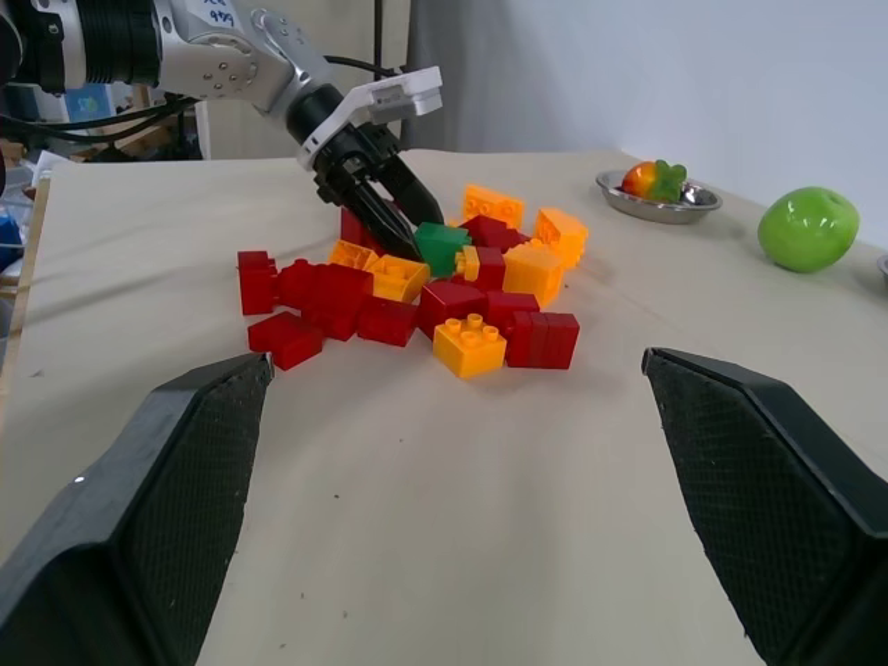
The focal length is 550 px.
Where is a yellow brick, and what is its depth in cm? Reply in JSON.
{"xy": [482, 201], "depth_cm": 50.8}
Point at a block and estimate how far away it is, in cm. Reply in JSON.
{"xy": [469, 346], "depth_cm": 31.7}
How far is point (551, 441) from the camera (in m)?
0.28
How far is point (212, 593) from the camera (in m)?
0.07
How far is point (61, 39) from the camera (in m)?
0.30
